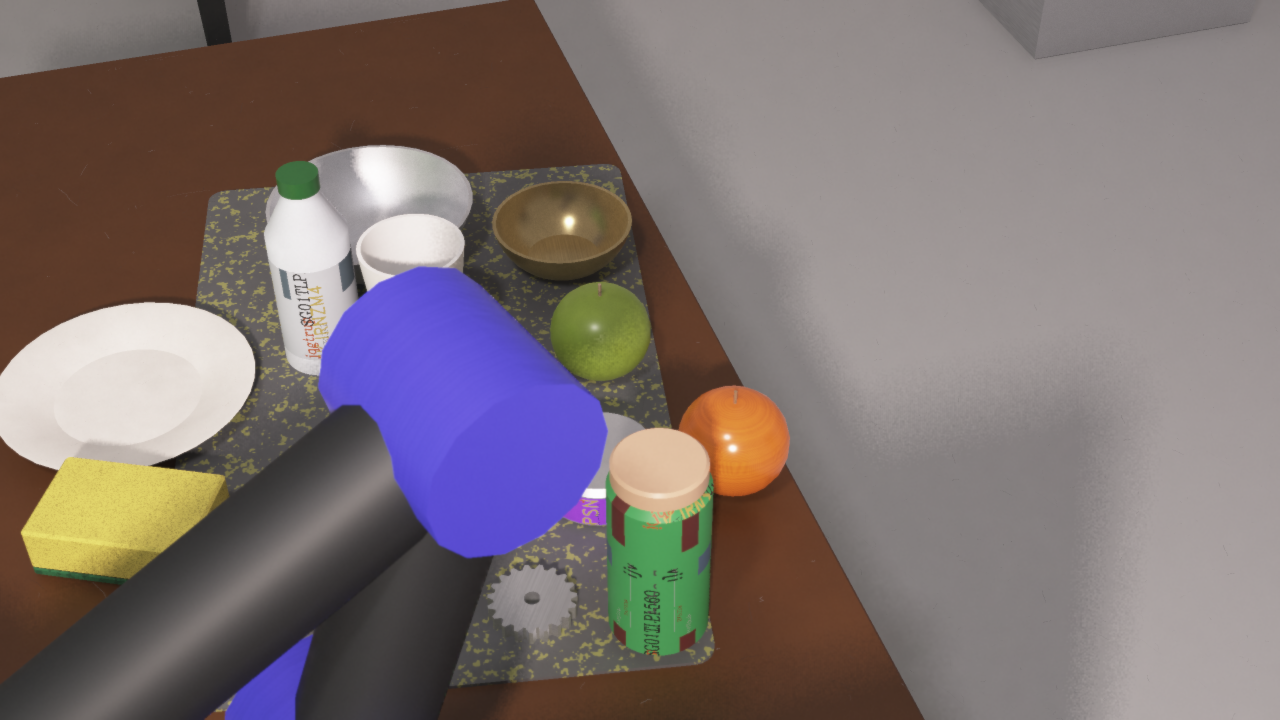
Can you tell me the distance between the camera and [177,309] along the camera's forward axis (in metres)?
1.30

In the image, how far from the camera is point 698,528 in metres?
1.00

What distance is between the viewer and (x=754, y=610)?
1.10m

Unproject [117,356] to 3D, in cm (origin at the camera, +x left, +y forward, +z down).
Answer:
(39.9, 128.1, -0.3)

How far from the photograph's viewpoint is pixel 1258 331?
8.087 ft

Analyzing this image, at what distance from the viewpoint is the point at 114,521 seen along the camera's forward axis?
1.10m

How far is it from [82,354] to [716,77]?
188.6cm

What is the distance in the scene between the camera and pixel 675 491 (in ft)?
3.19

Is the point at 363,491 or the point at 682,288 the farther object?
the point at 682,288

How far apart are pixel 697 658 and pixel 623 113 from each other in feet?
6.41

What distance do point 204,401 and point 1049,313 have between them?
5.146 ft

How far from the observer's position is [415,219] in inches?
49.29

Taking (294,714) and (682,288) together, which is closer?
(294,714)

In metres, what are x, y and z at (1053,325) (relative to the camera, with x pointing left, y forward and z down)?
(-0.610, 2.476, -0.051)

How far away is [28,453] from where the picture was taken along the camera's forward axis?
3.879 ft

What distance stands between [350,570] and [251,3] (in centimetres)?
271.0

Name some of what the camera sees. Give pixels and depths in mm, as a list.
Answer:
- jar (659, 540): 989 mm
- plate (125, 385): 1256 mm

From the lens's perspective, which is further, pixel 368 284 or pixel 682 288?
pixel 682 288
